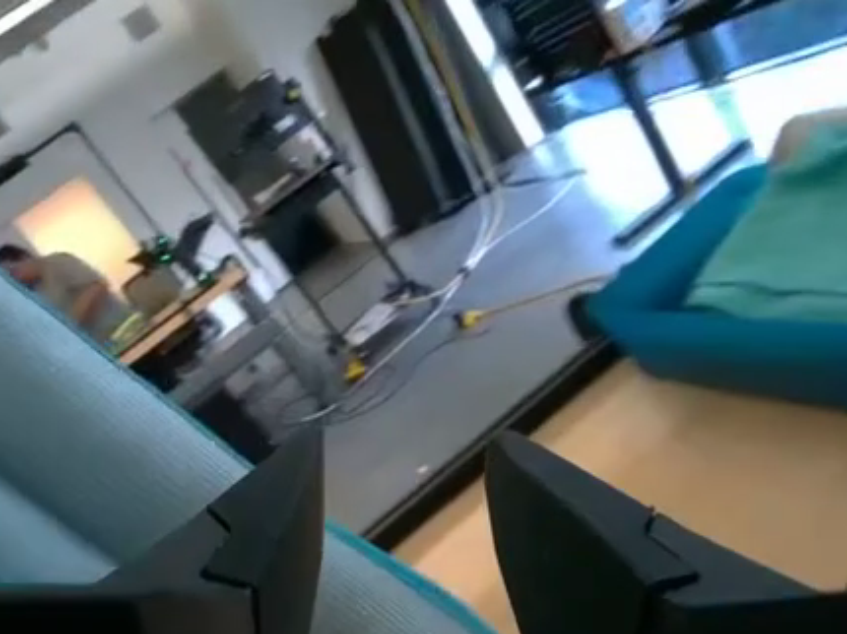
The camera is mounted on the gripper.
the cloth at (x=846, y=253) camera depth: 34.3 cm
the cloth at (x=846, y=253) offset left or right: 26.1 cm right
